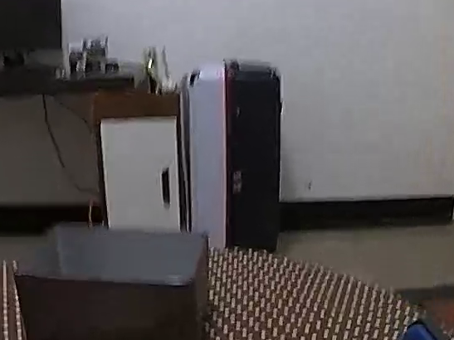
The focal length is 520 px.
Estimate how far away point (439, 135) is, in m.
2.31
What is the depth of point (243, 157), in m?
1.82
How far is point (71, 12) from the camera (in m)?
2.20
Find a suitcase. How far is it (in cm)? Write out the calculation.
Location: (228, 102)
Opposite edges: (186, 155), (280, 156)
Apparent span = √((280 - 186)² + (156 - 155)²) = 94 px
Actual span ≈ 33.5 cm
Depth = focal length × actual span / apparent span = 520 × 33.5 / 94 = 185.3 cm
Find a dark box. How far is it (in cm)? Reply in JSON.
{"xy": [113, 289], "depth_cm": 36.0}
